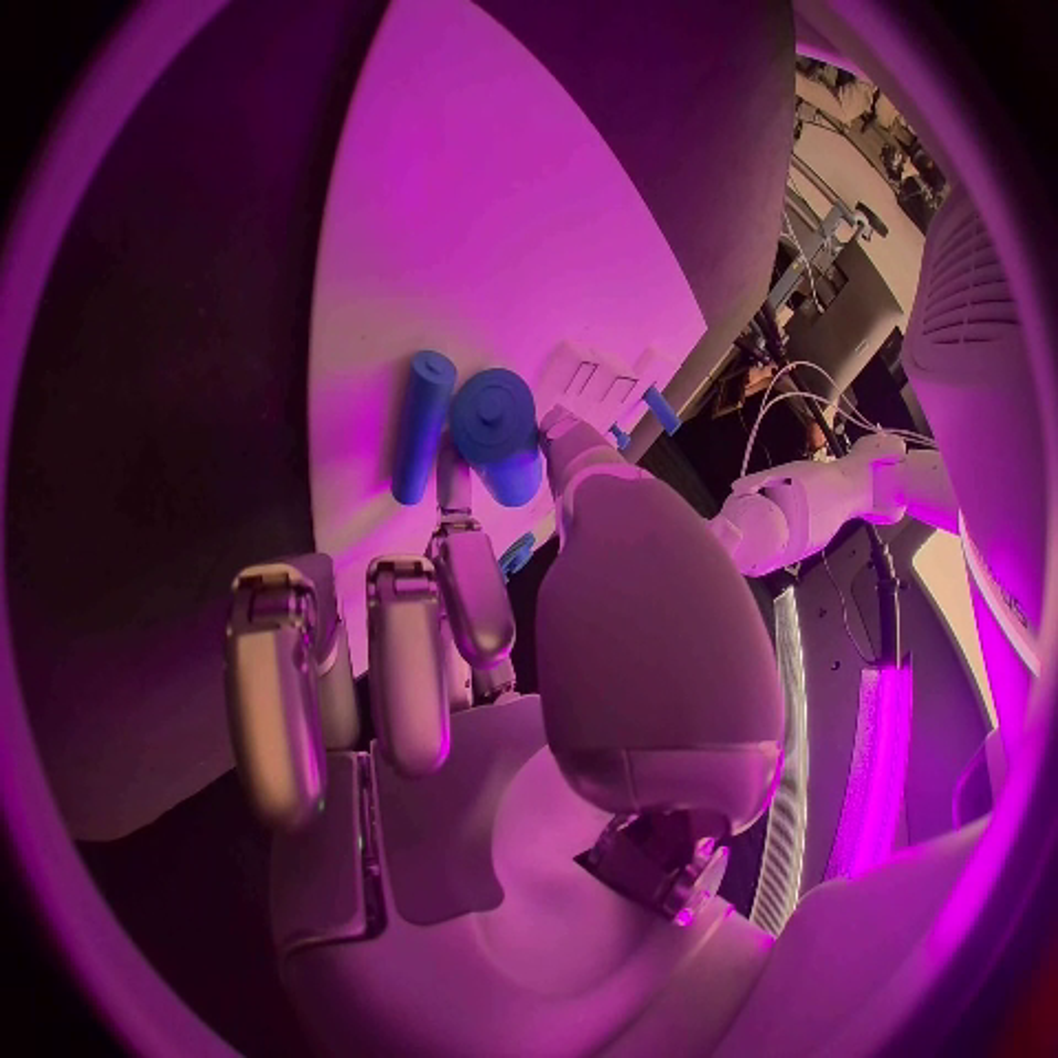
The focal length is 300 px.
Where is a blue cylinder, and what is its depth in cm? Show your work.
Position in the image: (424, 426)
Edge pixels: (406, 505), (436, 354)
Size in pixels = sqrt((436 - 406)**2 + (505 - 354)**2) = 154 px
Real size ~ 5.0 cm
Distance = focal length * real size / size in pixels = 300 * 5.0 / 154 = 9.7 cm
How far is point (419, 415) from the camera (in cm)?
8.6
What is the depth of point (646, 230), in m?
0.105
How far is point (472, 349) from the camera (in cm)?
9.8
